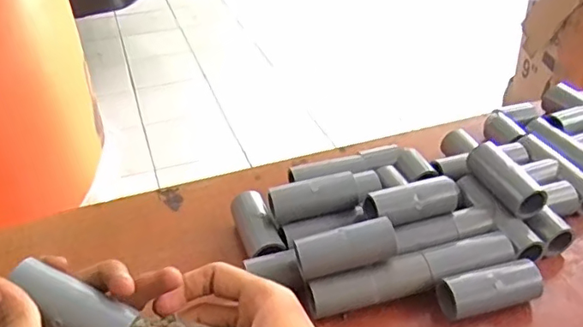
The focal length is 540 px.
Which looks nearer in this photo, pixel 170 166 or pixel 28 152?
pixel 28 152

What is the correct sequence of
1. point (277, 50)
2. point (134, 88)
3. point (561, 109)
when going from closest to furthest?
1. point (561, 109)
2. point (134, 88)
3. point (277, 50)

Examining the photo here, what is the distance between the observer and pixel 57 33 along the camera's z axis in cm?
96.3

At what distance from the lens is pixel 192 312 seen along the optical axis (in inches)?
12.60

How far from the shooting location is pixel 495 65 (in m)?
1.815

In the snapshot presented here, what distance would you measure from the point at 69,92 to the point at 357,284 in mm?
794

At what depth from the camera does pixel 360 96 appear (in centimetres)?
194.7

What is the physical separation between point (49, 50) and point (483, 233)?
817mm

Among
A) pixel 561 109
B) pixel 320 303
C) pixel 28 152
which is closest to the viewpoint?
pixel 320 303

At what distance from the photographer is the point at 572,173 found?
1.535ft

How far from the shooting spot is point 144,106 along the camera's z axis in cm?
206.6

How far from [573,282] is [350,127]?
4.962ft

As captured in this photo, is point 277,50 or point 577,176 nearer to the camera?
point 577,176

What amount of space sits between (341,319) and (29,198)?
72.0 cm

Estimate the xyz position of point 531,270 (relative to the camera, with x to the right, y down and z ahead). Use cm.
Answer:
(16.9, 7.6, 37.9)

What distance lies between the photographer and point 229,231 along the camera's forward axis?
0.451 meters

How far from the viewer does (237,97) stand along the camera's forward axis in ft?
6.736

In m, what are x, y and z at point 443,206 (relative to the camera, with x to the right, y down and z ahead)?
(0.117, 0.033, 0.413)

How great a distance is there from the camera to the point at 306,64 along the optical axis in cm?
218.8

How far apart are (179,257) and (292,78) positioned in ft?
5.601

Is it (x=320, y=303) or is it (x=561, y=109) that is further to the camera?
(x=561, y=109)

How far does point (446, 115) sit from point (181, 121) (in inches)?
38.18

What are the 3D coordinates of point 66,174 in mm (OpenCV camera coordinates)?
(-404, 19, 968)
